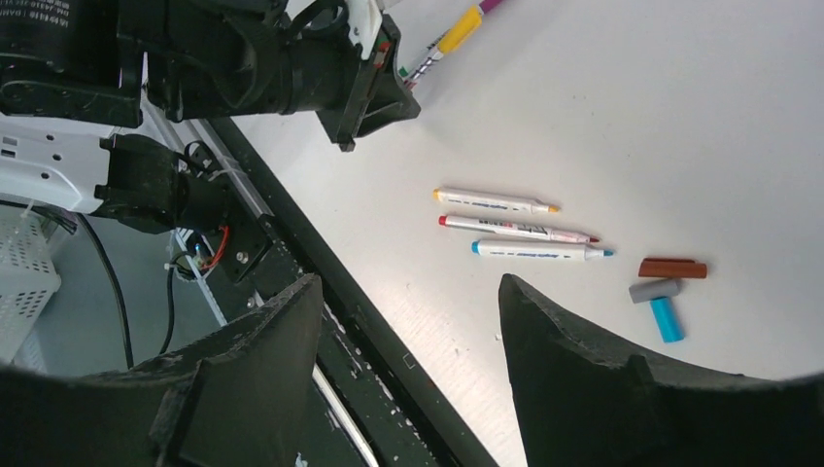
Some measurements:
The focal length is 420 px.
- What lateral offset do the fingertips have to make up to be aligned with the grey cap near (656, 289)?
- 17.3 cm right
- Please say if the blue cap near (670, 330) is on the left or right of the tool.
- Right
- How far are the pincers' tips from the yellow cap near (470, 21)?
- 32.1 cm
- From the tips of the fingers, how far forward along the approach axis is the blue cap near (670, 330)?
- 4.8 cm
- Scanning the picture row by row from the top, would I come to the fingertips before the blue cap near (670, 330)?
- Yes
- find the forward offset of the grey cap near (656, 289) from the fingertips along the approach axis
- 7.4 cm
